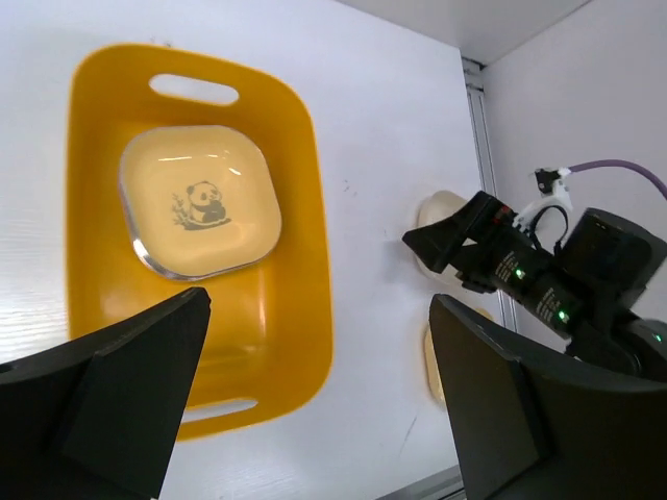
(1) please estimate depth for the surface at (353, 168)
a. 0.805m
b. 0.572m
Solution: b.
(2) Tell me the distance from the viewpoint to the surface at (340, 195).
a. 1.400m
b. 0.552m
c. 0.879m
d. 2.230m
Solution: b.
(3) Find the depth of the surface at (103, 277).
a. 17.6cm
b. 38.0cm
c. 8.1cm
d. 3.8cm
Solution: b.
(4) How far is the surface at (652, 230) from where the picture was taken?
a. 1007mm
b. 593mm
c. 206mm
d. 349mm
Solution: b.
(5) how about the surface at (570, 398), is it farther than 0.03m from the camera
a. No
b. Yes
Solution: b.
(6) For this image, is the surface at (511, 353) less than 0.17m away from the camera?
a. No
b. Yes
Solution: b.
